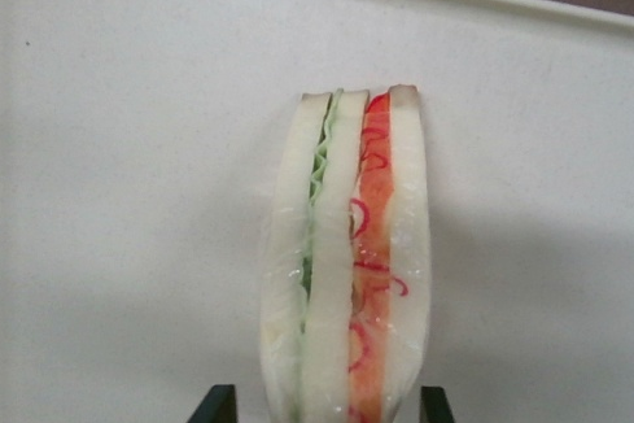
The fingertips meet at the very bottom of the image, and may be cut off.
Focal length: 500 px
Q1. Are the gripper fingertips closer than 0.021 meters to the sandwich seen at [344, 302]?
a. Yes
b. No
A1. b.

